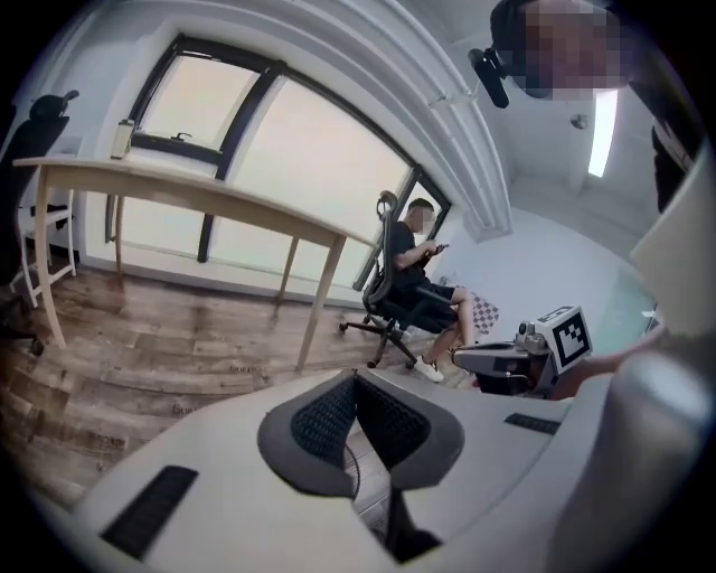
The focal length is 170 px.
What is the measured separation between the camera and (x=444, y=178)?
158.3cm

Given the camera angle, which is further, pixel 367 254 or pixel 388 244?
pixel 367 254

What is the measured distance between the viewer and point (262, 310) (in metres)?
1.10

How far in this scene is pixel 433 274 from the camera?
7.630 feet

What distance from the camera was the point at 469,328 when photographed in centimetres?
98.8

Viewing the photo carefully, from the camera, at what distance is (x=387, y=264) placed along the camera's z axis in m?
1.03

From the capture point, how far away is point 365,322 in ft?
5.30

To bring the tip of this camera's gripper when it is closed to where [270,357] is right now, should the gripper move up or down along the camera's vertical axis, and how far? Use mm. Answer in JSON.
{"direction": "down", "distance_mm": 321}

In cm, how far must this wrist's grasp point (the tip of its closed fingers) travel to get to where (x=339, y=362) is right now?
99.8

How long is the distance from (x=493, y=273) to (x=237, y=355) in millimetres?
3263

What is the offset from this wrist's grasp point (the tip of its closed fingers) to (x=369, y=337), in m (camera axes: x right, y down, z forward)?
(0.115, 0.386, 1.310)

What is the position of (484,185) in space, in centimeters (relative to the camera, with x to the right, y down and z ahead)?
(151.5, -119.1, 151.4)

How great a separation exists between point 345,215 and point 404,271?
91.7 cm

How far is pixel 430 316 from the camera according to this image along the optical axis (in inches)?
41.20

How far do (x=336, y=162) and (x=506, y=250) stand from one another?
2.78 m

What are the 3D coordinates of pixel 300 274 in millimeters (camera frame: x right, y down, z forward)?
(-576, -125, 1714)

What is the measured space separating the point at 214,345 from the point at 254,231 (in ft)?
3.21

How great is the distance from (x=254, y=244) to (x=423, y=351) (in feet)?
6.18

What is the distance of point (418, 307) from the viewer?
1014mm

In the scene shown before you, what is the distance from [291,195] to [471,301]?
5.334 feet

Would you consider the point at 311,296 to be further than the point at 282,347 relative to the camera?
Yes

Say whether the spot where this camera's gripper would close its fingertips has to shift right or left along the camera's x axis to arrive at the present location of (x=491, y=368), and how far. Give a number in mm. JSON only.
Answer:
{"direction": "right", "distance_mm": 159}

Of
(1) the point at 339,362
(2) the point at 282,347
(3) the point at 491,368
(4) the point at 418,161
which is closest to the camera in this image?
(3) the point at 491,368

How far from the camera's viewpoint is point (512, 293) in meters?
2.02

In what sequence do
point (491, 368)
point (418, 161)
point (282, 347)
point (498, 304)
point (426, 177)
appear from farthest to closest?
1. point (498, 304)
2. point (426, 177)
3. point (418, 161)
4. point (282, 347)
5. point (491, 368)

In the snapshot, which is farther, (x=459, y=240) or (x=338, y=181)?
(x=459, y=240)

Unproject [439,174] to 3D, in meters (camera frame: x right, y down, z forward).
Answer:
(0.929, -1.255, 1.561)
